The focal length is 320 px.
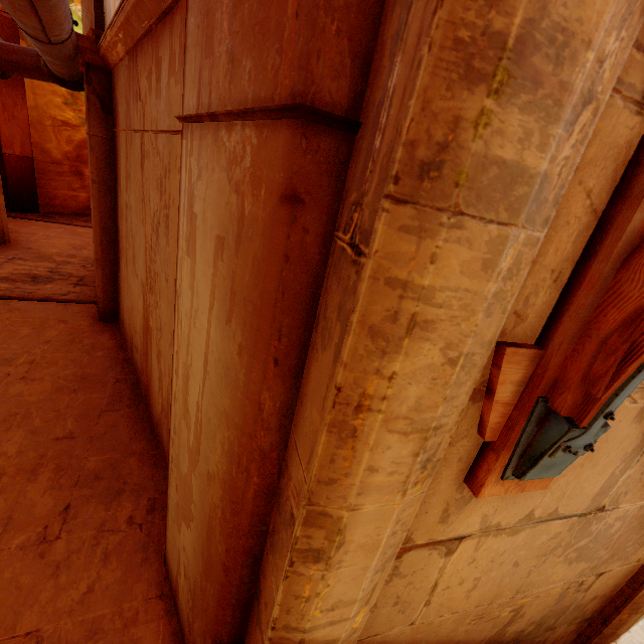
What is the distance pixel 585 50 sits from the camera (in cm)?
47

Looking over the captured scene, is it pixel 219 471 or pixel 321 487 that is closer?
pixel 321 487

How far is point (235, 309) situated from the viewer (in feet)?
3.61

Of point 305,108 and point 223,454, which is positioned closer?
point 305,108

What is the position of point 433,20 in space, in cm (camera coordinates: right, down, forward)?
(15, -40, 43)

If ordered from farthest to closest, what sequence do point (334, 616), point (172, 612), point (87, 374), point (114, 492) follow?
point (87, 374) → point (114, 492) → point (172, 612) → point (334, 616)

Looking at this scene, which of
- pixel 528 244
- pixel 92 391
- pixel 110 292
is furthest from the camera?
pixel 110 292

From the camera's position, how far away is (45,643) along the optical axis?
6.76 ft

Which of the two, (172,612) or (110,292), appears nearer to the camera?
(172,612)

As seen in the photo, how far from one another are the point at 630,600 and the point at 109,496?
408 cm

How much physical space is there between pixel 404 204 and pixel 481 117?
0.16 m

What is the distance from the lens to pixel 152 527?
283 cm

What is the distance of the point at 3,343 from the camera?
4.69 meters

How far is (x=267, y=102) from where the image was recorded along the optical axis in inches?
33.2

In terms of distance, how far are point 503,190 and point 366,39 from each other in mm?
480

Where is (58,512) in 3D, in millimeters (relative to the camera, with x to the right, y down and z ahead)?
(-2271, 1646, 2779)

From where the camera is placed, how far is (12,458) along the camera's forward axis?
10.3 feet

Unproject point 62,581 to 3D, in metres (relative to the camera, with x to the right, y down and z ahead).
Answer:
(-1.90, 1.90, 2.36)

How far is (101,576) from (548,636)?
3.22 m

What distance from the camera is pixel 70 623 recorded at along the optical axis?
217 centimetres

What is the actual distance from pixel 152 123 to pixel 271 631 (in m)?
3.49

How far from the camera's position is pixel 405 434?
0.72 metres

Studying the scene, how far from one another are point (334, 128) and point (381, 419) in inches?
26.5
